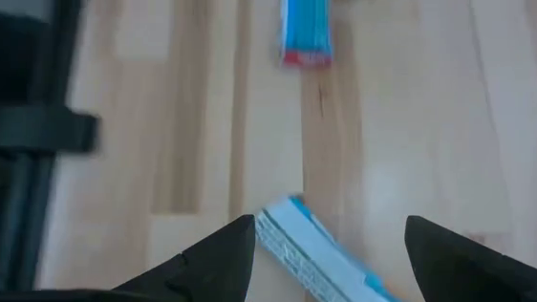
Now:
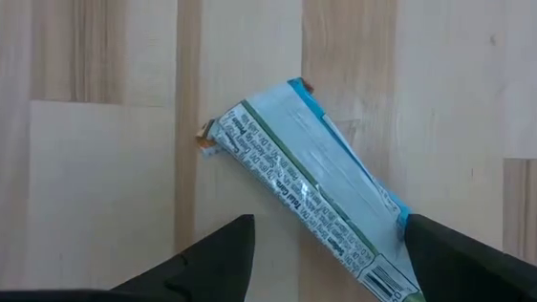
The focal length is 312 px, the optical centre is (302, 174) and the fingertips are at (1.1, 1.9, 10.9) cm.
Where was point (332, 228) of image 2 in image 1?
[319, 286]
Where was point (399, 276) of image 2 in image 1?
out of view
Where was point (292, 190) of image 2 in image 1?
[293, 262]
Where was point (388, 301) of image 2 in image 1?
out of view
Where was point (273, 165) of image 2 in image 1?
[281, 247]
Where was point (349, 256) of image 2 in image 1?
out of view
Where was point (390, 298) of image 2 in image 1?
out of view
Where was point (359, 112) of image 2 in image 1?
[342, 210]
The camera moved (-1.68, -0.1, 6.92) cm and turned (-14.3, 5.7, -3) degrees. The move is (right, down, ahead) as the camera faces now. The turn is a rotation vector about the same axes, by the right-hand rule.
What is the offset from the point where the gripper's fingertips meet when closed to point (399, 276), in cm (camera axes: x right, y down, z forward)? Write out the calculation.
In image 1: out of view, so can't triangulate
Depth ≈ 10.9 cm
Right of the camera = (x - centre x) × depth / focal length = (399 - 302) × 10.9 / 312 = 3.4 cm
Down from the camera = (y - centre y) × depth / focal length = (276 - 174) × 10.9 / 312 = 3.6 cm
From the fingertips = (right, down, depth) - fingertips = (3.4, 3.6, 10.9) - (1.1, 1.9, 10.9) = (2.3, 1.7, 0.0) cm
Is that point where the fingertips would close? maybe
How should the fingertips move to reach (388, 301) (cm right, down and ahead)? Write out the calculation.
In image 1: out of view, so can't triangulate
Depth ≈ 10.8 cm
Right of the camera = (x - centre x) × depth / focal length = (388 - 302) × 10.8 / 312 = 3.0 cm
Down from the camera = (y - centre y) × depth / focal length = (301 - 174) × 10.8 / 312 = 4.4 cm
From the fingertips = (right, down, depth) - fingertips = (3.0, 4.4, 10.8) - (1.1, 1.9, 10.9) = (1.9, 2.5, -0.1) cm
Is that point where the fingertips would close? no
